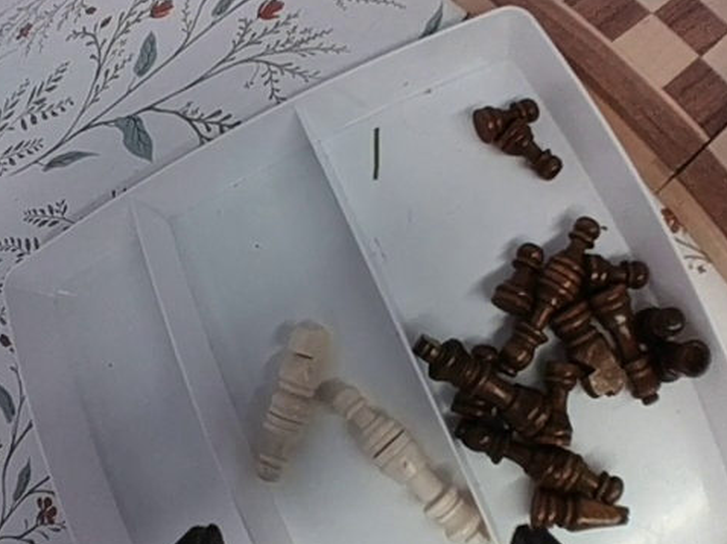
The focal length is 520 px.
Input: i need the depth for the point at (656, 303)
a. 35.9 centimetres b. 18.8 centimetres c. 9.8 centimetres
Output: b.
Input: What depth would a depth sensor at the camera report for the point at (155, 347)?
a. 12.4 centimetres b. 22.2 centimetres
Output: b.
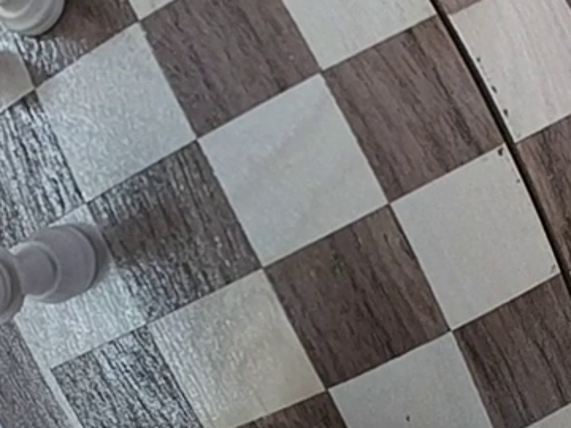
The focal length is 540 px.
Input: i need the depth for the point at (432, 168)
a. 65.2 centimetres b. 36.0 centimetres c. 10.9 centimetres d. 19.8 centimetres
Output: c.
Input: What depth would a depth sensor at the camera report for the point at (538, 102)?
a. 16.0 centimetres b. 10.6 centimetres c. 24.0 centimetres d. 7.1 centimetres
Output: b.
